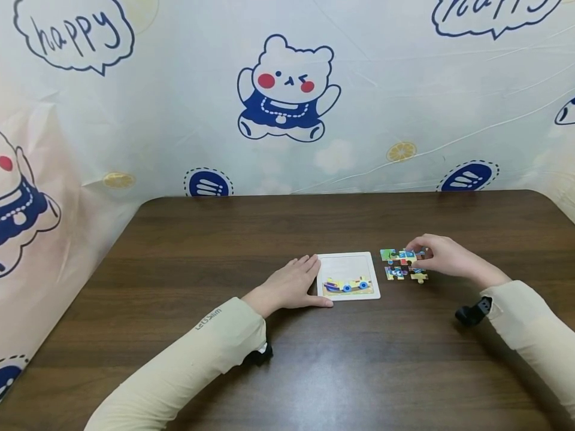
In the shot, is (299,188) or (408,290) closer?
(408,290)

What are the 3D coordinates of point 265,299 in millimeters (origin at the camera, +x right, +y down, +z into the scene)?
(-30, 133, 407)

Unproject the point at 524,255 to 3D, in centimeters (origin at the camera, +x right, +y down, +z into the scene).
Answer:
(47.1, 8.8, 51.1)

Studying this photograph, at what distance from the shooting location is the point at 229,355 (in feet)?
1.16

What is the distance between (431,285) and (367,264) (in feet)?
0.40

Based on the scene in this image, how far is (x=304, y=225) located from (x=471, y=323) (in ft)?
1.22

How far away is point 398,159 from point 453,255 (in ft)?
0.95

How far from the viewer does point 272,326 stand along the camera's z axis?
1.530ft

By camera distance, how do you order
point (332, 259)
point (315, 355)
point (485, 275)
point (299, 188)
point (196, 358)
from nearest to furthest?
1. point (196, 358)
2. point (485, 275)
3. point (315, 355)
4. point (332, 259)
5. point (299, 188)

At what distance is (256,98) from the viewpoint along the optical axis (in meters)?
0.53

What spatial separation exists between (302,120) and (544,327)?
519mm

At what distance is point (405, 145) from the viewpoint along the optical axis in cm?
57.7

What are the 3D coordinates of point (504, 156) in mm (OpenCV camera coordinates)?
(493, -148, 588)

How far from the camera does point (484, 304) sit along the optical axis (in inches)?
14.12

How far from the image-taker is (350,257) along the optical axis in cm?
54.6

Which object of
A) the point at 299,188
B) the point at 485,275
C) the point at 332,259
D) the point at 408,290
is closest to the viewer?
the point at 485,275

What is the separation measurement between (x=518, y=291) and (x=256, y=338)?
348mm

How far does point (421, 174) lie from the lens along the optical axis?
643 millimetres

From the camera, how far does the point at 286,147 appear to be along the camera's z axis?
2.005ft

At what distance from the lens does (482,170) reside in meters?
0.62

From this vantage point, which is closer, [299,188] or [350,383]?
[350,383]

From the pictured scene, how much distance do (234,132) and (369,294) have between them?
17.38 inches

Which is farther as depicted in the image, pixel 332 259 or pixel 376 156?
pixel 376 156
